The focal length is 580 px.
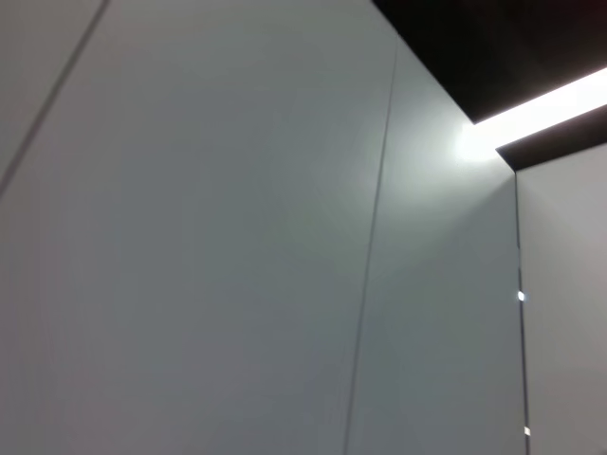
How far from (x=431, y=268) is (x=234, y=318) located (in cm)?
37.1

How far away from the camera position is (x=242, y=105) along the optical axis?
0.638 m

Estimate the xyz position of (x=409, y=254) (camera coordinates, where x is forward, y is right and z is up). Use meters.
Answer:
(0.797, 0.155, -0.034)

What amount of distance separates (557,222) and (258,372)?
2.215 feet

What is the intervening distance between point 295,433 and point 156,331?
0.181m

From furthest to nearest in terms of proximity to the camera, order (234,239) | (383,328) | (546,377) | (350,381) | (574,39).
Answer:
(574,39) > (546,377) > (383,328) > (350,381) > (234,239)

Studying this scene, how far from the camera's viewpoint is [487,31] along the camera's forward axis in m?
2.229

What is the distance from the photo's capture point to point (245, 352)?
21.83 inches

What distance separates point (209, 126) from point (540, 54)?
2.018 m

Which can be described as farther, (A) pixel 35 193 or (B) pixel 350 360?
(B) pixel 350 360

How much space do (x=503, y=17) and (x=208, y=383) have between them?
206.0 cm

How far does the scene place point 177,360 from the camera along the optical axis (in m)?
0.501

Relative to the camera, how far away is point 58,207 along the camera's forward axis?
1.518 ft

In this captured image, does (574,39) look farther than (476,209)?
Yes

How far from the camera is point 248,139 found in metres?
0.632

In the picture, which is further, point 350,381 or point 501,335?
point 501,335

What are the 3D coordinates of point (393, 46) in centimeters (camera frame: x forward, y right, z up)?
(90.3, 14.9, 28.5)

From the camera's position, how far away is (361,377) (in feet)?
2.169

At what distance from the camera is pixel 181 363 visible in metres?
0.503

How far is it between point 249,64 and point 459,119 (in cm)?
48.1

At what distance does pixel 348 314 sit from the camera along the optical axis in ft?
2.217

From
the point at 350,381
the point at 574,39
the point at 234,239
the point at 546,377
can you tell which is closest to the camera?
the point at 234,239

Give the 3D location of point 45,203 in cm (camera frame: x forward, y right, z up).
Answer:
(45.6, -19.7, 2.1)
